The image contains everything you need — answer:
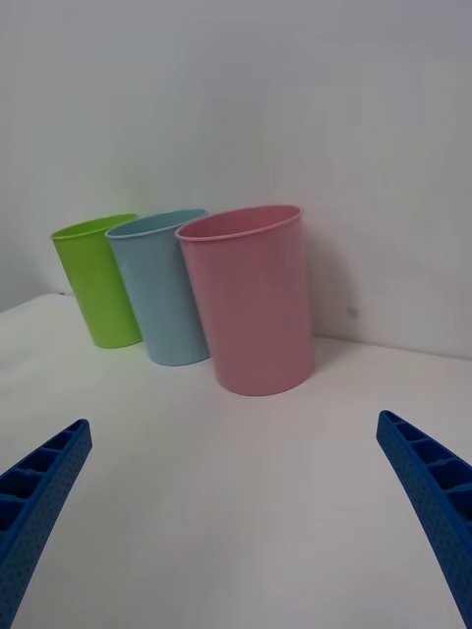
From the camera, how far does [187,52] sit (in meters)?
0.559

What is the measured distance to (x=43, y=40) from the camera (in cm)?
72.8

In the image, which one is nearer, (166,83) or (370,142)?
(370,142)

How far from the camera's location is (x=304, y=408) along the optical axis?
1.577 feet

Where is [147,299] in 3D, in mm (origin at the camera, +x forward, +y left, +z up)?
(585, 128, 28)

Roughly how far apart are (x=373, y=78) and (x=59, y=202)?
2.535 feet

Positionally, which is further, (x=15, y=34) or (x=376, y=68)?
(x=15, y=34)

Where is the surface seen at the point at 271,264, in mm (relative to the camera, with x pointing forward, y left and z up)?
(448, -46, 61)

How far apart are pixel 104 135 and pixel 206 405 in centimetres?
55.7

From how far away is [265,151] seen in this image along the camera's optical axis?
1.820 ft

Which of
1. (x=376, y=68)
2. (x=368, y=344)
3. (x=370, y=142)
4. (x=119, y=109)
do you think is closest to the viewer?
(x=376, y=68)

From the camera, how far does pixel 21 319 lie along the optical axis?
3.230 ft

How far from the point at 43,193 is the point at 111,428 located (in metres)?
0.717

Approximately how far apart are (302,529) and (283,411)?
164mm

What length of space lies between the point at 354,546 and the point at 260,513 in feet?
0.284

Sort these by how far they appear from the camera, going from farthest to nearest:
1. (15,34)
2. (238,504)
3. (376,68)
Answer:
(15,34) > (376,68) > (238,504)

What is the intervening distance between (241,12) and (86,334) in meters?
0.635

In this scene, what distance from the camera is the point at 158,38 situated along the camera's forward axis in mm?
576

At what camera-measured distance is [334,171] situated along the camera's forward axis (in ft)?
1.670

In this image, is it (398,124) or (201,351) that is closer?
(398,124)

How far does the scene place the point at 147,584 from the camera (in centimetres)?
31.5

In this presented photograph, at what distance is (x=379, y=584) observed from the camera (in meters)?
0.284

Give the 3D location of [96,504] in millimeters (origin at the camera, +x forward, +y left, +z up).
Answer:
(400, 141, -196)
